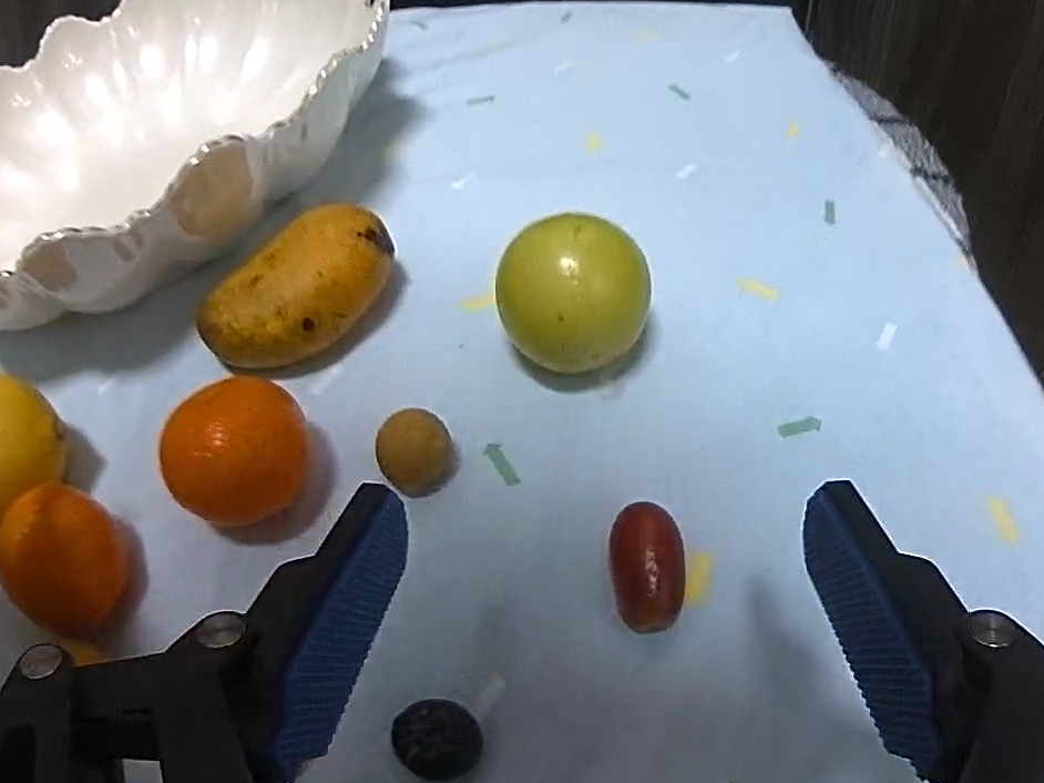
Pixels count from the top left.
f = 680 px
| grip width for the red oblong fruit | 2cm |
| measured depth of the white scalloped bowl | 30cm |
